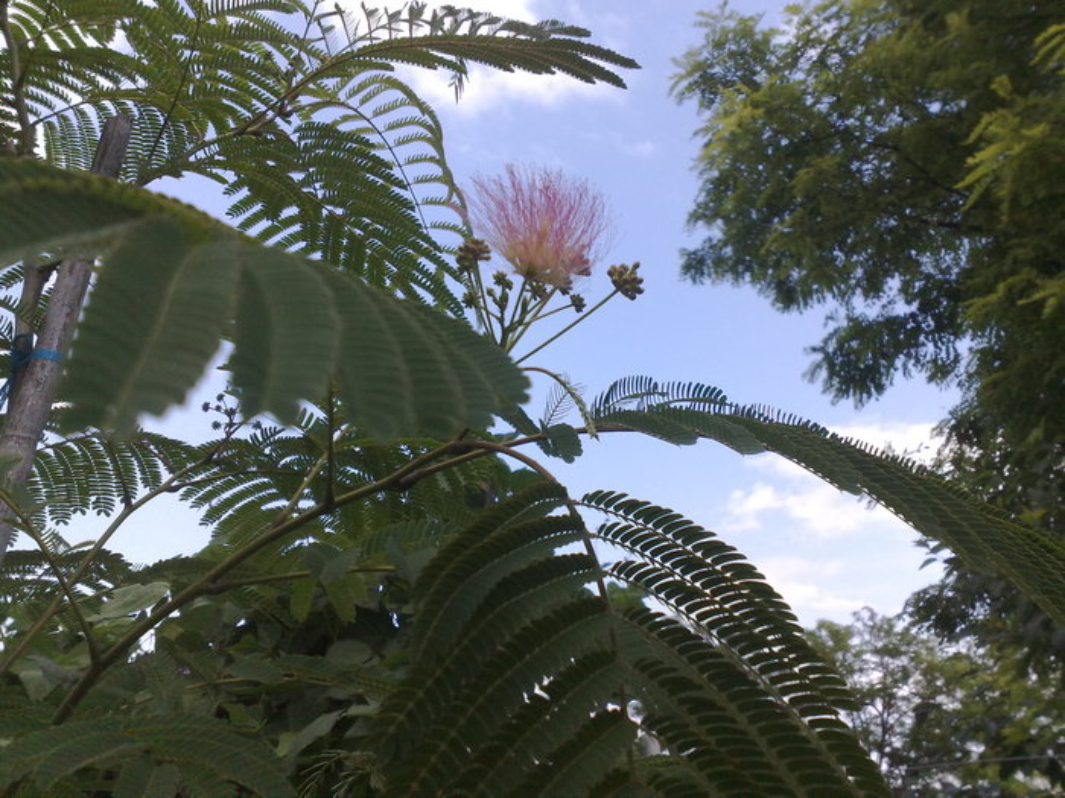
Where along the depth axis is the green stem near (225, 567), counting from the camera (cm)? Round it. 74 cm or so.
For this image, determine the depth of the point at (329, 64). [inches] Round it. It's roughly 42 in from the lens.
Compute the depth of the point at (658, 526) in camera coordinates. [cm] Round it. Around 68 cm.
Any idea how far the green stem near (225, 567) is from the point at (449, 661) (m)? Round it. Approximately 0.17 m.
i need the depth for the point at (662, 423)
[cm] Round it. Roughly 72 cm.
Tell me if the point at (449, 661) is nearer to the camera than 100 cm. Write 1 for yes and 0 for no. 1
